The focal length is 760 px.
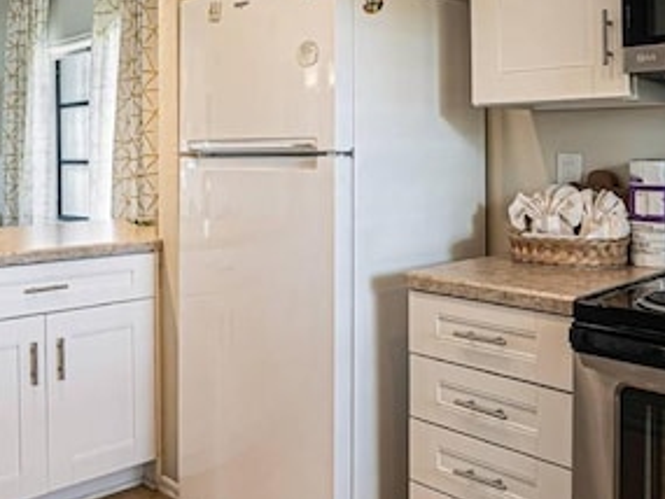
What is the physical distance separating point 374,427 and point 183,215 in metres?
0.92

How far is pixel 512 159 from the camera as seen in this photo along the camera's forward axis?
97.9 inches

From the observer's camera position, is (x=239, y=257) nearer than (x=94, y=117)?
Yes

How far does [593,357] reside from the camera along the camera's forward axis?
1.65 m

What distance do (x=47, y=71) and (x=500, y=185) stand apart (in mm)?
4068

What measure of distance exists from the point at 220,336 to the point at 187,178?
53cm

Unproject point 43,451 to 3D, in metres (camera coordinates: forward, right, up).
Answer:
(2.50, -0.96, -0.67)

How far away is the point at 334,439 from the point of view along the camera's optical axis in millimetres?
2087

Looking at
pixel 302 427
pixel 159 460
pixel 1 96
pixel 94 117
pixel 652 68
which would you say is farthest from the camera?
pixel 1 96

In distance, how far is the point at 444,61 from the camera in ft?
7.62

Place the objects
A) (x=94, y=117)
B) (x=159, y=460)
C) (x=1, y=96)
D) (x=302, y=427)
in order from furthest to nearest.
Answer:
(x=1, y=96)
(x=94, y=117)
(x=159, y=460)
(x=302, y=427)

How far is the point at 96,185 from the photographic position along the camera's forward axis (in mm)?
4738

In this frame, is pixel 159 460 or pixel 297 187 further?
pixel 159 460

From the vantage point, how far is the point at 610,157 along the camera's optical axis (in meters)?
2.29

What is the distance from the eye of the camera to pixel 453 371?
197cm

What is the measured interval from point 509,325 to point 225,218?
3.07 ft

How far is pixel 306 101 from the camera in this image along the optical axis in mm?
2054

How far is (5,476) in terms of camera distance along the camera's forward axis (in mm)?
2421

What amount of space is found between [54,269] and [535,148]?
1617mm

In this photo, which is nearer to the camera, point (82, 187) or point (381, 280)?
point (381, 280)

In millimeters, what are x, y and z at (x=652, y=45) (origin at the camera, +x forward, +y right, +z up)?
(1794, 737, 475)

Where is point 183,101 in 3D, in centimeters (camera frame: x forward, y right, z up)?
(246, -50, 49)

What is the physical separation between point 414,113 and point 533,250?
52 centimetres
